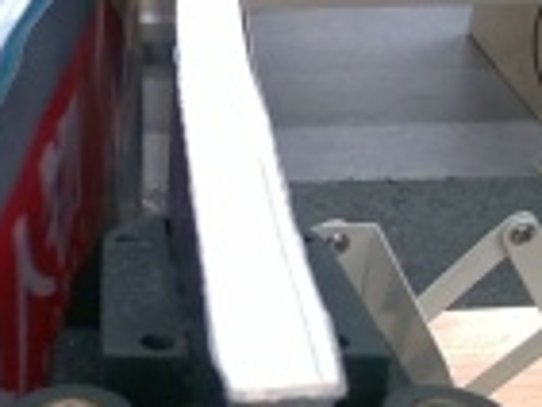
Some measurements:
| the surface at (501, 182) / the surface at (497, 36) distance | 1.6 ft |
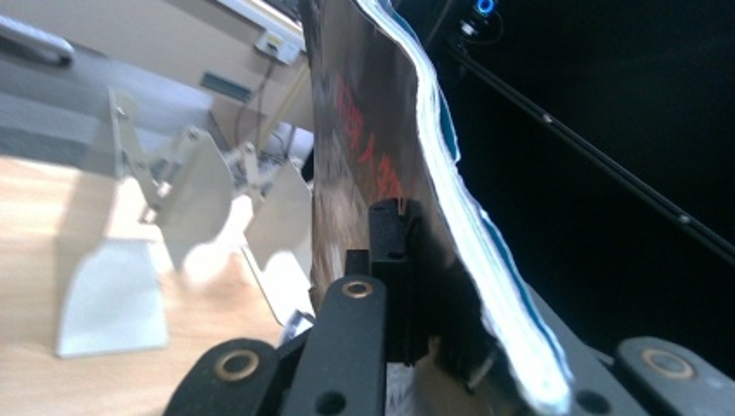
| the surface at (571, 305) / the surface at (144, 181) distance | 4.1 ft |
